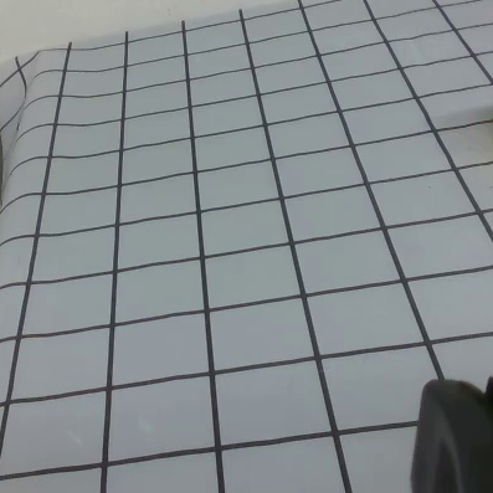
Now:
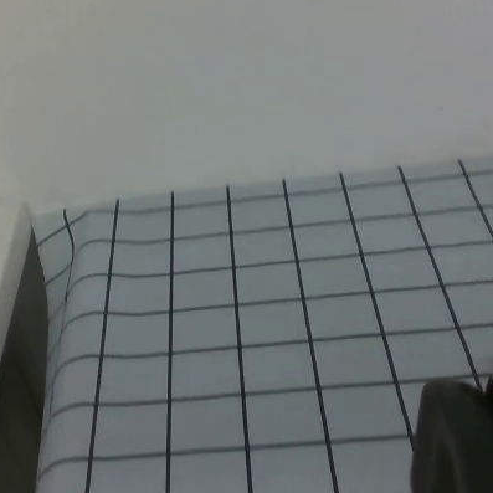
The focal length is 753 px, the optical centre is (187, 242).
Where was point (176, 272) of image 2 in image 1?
[129, 88]
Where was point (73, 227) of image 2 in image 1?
[26, 69]
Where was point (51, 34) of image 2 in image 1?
out of view
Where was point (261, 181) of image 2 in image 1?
[217, 13]
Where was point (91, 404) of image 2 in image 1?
[39, 192]
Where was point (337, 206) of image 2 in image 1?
[293, 22]
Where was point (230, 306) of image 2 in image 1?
[183, 106]
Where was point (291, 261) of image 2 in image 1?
[246, 67]
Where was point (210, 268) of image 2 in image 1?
[164, 82]
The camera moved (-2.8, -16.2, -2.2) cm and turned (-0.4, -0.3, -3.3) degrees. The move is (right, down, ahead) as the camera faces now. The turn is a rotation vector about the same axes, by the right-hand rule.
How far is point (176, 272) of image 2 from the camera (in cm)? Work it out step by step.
Match in image 1: (129, 88)
Lens distortion: small
Corrected for the turn = (129, 88) rotated by (0.4, 0.3, 3.3) degrees = (142, 80)
Parallax in y = 80 - 272 = -192 px
Pixels from centre = 80 - 242 = -162 px
Depth = (focal length * move down - pixels from centre * move ahead) / parallax = (753 * (-16.2) - (-162) * (-2.2)) / (-192) = (-12198.6 - 356.4) / (-192) = -12555 / (-192) = 65.4 cm
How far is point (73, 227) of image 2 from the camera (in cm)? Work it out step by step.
Match in image 1: (26, 69)
Lens distortion: small
Corrected for the turn = (26, 69) rotated by (0.4, 0.3, 3.3) degrees = (40, 55)
Parallax in y = 55 - 227 = -172 px
Pixels from centre = 55 - 242 = -187 px
Depth = (focal length * move down - pixels from centre * move ahead) / parallax = (753 * (-16.2) - (-187) * (-2.2)) / (-172) = (-12198.6 - 411.4) / (-172) = -12610 / (-172) = 73.3 cm
